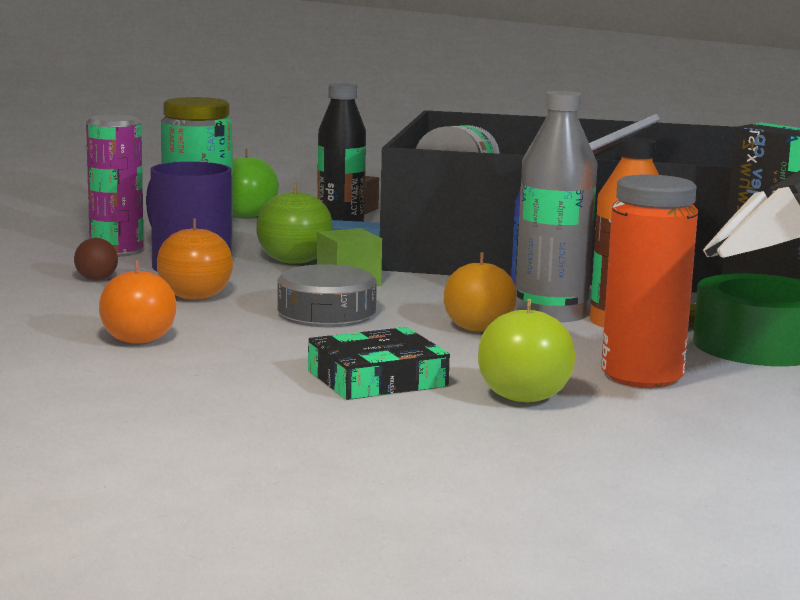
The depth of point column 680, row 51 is 11.7 feet.
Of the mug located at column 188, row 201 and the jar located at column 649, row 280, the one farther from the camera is the mug.
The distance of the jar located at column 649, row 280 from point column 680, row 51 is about 8.5 feet.
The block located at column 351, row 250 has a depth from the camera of 4.4 feet.
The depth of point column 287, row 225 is 4.6 feet.
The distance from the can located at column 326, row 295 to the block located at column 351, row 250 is 0.4 feet.
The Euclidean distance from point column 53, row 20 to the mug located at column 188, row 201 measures 8.9 feet.
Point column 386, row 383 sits 3.5 feet from the camera.
